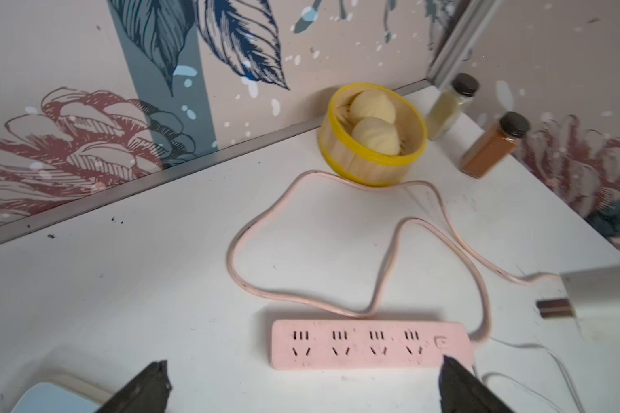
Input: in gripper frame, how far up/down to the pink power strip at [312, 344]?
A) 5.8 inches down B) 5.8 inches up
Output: A
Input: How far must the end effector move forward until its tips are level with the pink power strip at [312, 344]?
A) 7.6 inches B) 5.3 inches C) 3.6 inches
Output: B
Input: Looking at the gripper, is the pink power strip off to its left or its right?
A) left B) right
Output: B
